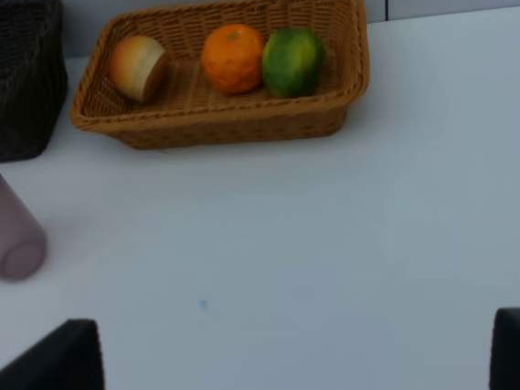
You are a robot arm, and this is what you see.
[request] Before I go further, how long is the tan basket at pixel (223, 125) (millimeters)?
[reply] Best guess, 308mm.
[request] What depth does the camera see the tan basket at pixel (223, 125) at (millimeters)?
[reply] Looks like 547mm.
